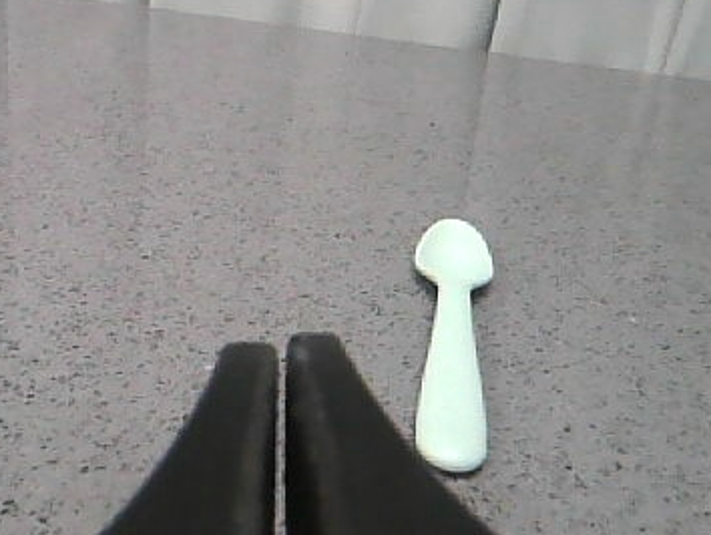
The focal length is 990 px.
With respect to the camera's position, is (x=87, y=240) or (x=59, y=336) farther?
(x=87, y=240)

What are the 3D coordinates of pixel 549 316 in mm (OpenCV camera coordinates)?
(77, 19, 414)

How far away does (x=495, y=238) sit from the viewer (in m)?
0.47

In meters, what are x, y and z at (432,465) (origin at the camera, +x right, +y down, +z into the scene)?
(0.023, 0.059, 0.316)

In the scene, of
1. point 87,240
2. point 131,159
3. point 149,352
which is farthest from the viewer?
point 131,159

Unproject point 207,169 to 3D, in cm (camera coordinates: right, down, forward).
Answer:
(-7.4, -4.8, 49.7)

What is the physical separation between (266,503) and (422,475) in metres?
0.01

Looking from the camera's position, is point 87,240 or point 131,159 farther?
point 131,159

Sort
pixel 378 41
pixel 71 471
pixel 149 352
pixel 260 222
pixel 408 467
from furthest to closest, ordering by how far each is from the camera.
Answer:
pixel 378 41 > pixel 260 222 > pixel 149 352 > pixel 71 471 > pixel 408 467

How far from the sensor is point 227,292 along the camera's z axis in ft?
1.28

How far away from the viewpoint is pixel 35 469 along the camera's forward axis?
0.944ft

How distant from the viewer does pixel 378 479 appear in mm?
88

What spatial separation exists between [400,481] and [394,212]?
1.298ft

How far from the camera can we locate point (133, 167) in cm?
48.7

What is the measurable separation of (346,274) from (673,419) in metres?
0.13

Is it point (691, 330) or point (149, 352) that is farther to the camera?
point (691, 330)

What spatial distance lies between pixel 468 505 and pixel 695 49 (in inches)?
22.79

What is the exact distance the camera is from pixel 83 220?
0.43 m

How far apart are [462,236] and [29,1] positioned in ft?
1.53

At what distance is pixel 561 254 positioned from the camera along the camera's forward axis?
46.8 centimetres

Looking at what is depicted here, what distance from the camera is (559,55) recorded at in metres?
0.79

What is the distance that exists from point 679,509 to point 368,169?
0.26 meters

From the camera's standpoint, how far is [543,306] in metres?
0.42
